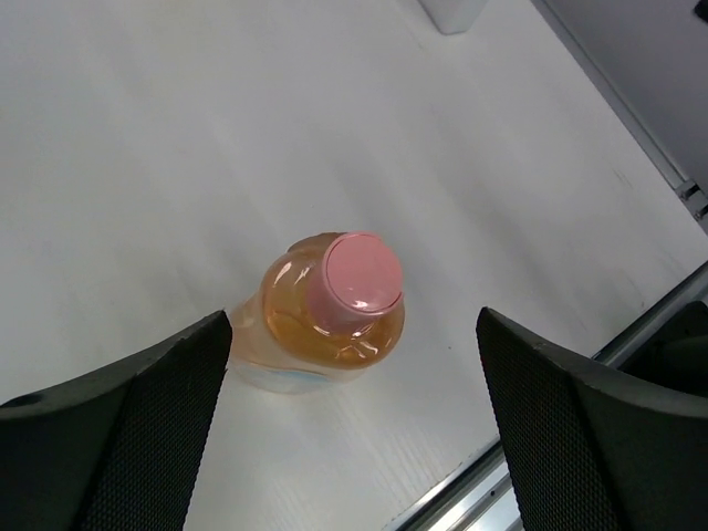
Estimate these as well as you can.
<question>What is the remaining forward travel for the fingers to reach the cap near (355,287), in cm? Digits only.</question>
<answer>0.6</answer>
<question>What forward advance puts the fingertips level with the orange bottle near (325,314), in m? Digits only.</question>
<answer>0.005</answer>
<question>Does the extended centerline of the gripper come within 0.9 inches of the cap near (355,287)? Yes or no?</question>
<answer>yes</answer>
